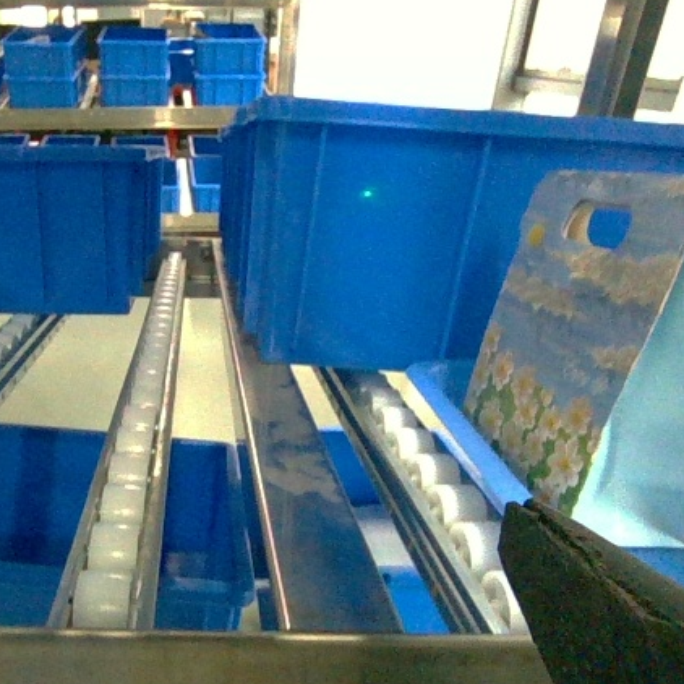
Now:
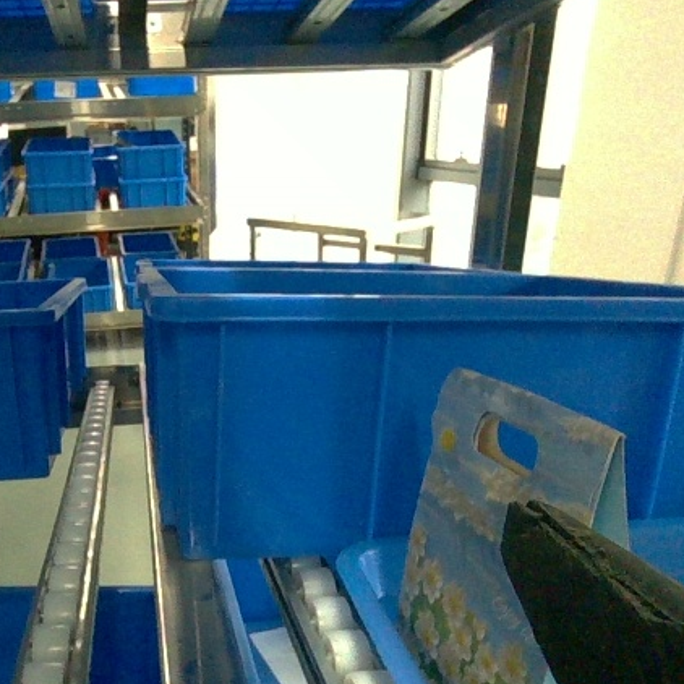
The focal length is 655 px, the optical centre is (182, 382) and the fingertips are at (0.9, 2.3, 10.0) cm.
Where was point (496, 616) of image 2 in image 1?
[566, 380]
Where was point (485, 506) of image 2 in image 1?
[568, 286]
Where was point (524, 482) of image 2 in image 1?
[612, 253]
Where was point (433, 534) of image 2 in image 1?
[508, 329]
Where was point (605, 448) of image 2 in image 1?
out of view
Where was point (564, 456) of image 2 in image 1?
[660, 215]
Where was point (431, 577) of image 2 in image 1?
[502, 368]
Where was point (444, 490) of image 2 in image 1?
[526, 285]
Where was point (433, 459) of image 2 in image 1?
[517, 259]
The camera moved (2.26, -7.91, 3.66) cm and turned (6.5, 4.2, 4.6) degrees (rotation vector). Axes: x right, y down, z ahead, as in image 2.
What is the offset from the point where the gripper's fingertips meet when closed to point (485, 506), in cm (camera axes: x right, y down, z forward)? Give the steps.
Same point in image 1: (568, 286)
Lens distortion: small
Corrected for the turn = (568, 286) rotated by (-6.5, -4.2, -4.6) degrees = (496, 336)
Shift in y = 336 - 506 = -170 px
Pixels from centre = 336 - 382 = -46 px
Depth = (focal length * move down - pixels from centre * move ahead) / shift = (655 * (-7.91) - (-46) * 3.66) / (-170) = (-5181.05 - (-168.36)) / (-170) = -5012.69 / (-170) = 29.5 cm
Right of the camera ≈ 13.8 cm
Down from the camera ≈ 5.7 cm
Offset = (right, down, depth) - fingertips = (13.8, 5.7, 29.5) - (0.9, 2.3, 10.0) = (12.9, 3.4, 19.5) cm
Would closing now pinch that exact spot? no
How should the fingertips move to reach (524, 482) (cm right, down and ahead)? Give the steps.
Same point in image 1: (612, 253)
Lens distortion: small
Corrected for the turn = (612, 253) rotated by (-6.5, -4.2, -4.6) degrees = (532, 303)
Shift in y = 303 - 482 = -179 px
Pixels from centre = 303 - 382 = -79 px
Depth = (focal length * move down - pixels from centre * move ahead) / shift = (655 * (-7.91) - (-79) * 3.66) / (-179) = (-5181.05 - (-289.14)) / (-179) = -4891.91 / (-179) = 27.3 cm
Right of the camera = (x - centre x) * depth / focal length = (524 - 182) * 27.3 / 655 = 14.3 cm
Down from the camera = (y - centre y) * depth / focal length = (482 - 382) * 27.3 / 655 = 4.2 cm
Offset = (right, down, depth) - fingertips = (14.3, 4.2, 27.3) - (0.9, 2.3, 10.0) = (13.4, 1.9, 17.3) cm
Would closing now pinch that exact spot? no
